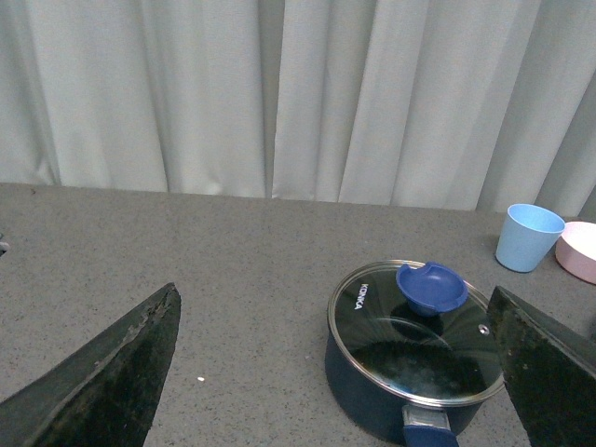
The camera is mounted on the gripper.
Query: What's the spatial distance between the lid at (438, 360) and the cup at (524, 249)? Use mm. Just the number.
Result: 320
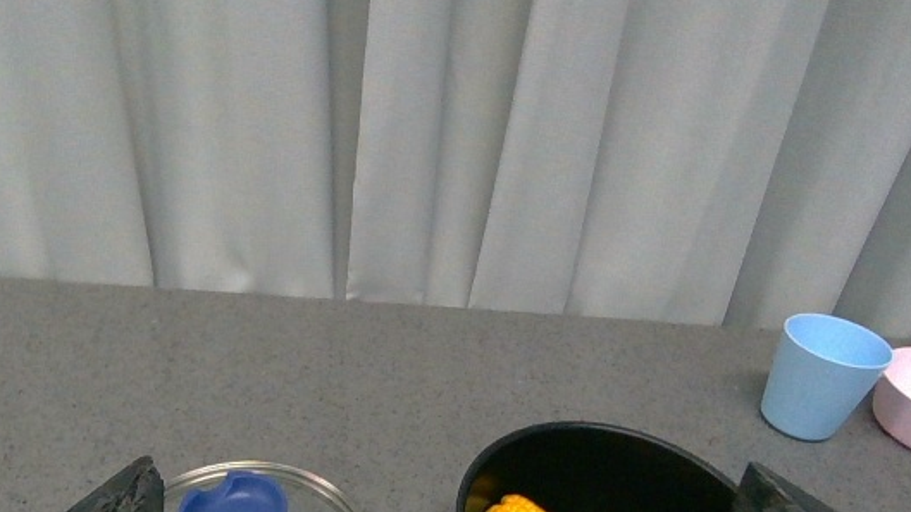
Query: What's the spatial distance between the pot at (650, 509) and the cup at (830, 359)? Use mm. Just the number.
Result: 217
